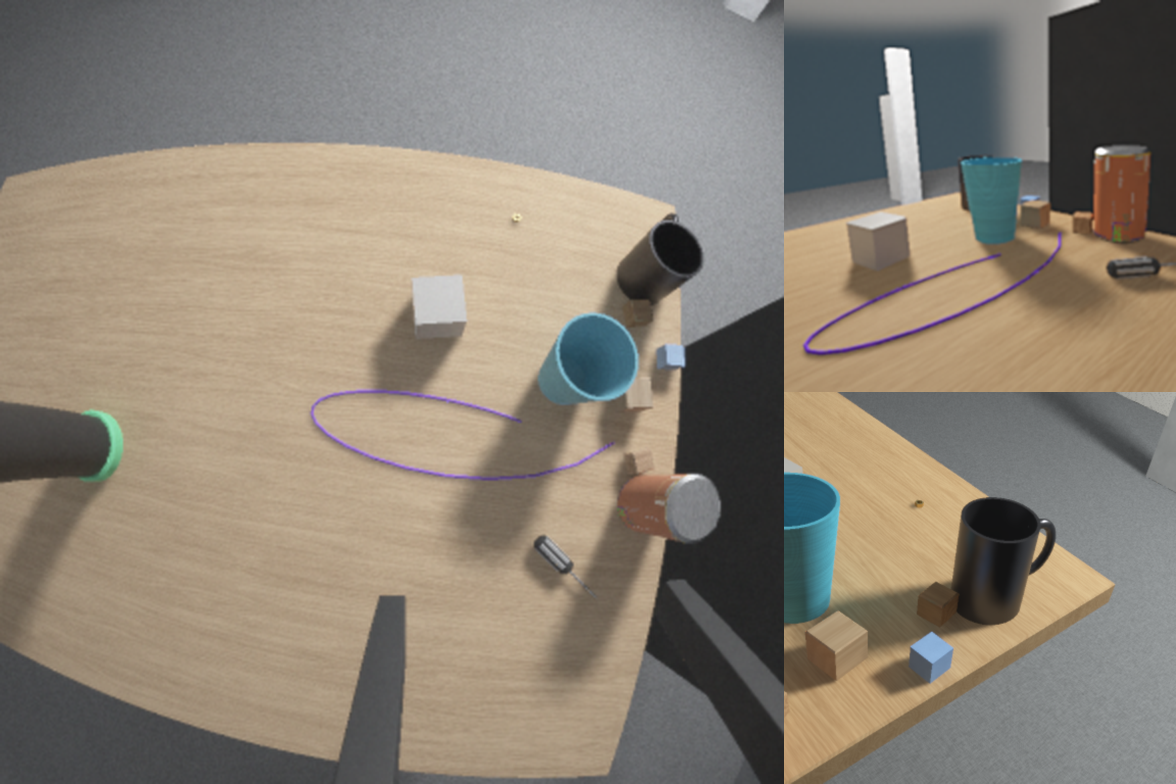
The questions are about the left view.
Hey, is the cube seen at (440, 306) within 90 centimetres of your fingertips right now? Yes.
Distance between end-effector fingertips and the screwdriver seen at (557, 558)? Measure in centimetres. Approximately 37.8 centimetres.
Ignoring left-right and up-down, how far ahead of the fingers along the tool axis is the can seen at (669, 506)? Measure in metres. Approximately 0.232 metres.
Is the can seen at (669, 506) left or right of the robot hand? Right.
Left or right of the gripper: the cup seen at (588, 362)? Right.
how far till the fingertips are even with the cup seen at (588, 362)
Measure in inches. Approximately 15.2 inches.
